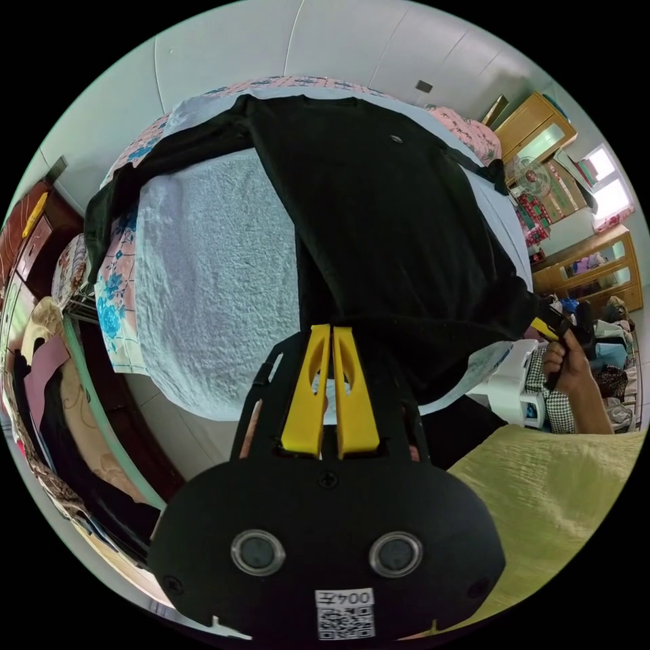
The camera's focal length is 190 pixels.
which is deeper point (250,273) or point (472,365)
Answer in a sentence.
Point (472,365) is further away.
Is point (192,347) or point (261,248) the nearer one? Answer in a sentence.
It's point (192,347).
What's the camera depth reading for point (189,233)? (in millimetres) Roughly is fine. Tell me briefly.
Estimated at 235 mm.
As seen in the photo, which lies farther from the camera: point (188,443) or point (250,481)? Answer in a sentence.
I think point (188,443).
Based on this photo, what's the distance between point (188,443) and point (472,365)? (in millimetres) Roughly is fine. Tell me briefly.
Estimated: 1697 mm.
